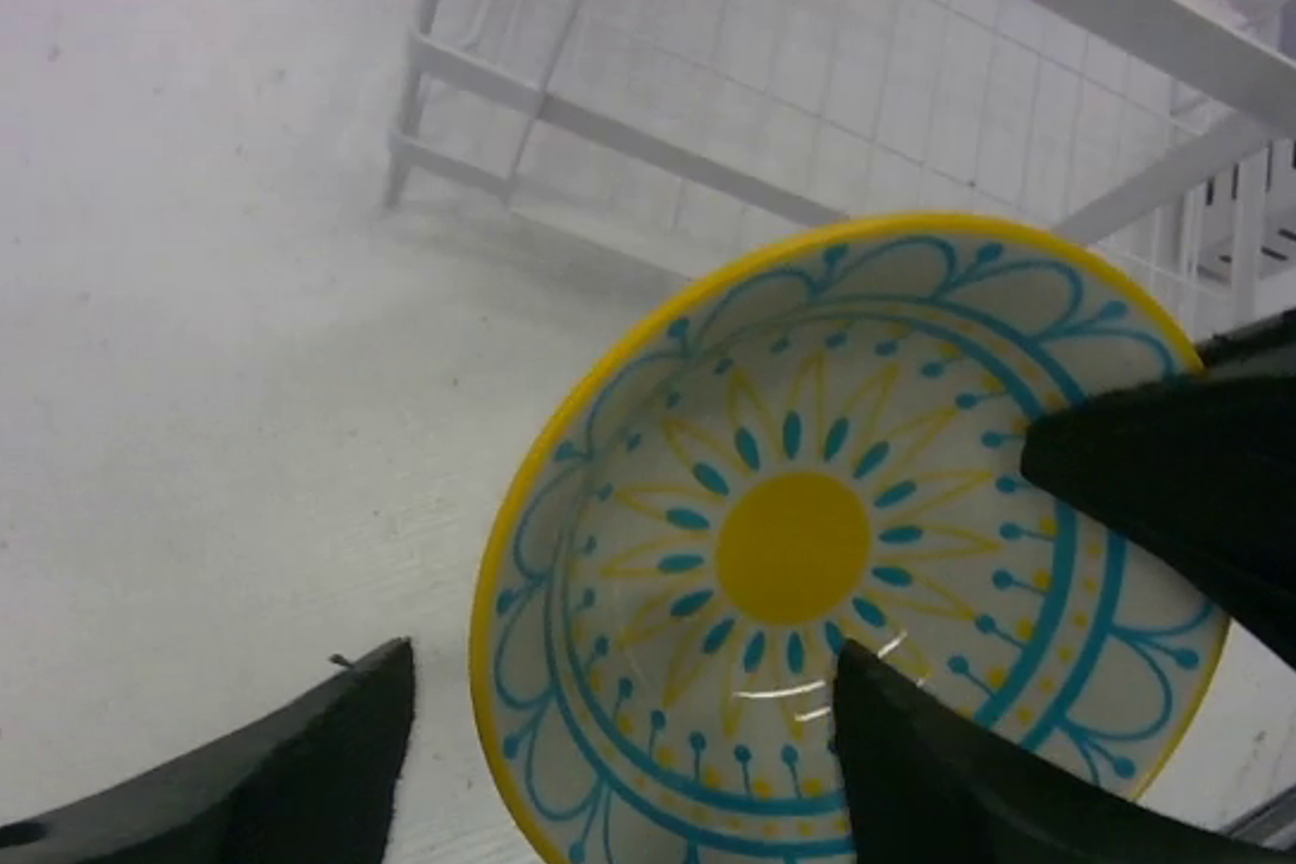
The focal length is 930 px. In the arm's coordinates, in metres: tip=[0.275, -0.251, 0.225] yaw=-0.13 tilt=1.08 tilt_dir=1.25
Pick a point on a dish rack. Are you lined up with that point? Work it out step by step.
Dish rack: at (523, 106)
Going straight down, the gripper lands at: (592, 713)
Offset right in the image ≈ 0.001 m
Offset up in the image ≈ 0.184 m
Image right, in the arm's axes = (cos(yaw), sin(yaw)) = (cos(-0.13), sin(-0.13)) = (0.992, -0.130)
Image up, in the arm's axes = (-sin(yaw), cos(yaw)) = (0.130, 0.992)
Move = offset right * image right + offset up * image up = 0.001 * (0.992, -0.130) + 0.184 * (0.130, 0.992) = (0.025, 0.182) m
Target = tip + move = (0.275, -0.251) + (0.025, 0.182) = (0.300, -0.069) m
Distance to move = sqrt(0.025^2 + 0.182^2) = 0.184 m
Lined up (within 0.02 m)? 0.184 >= 0.02, so no
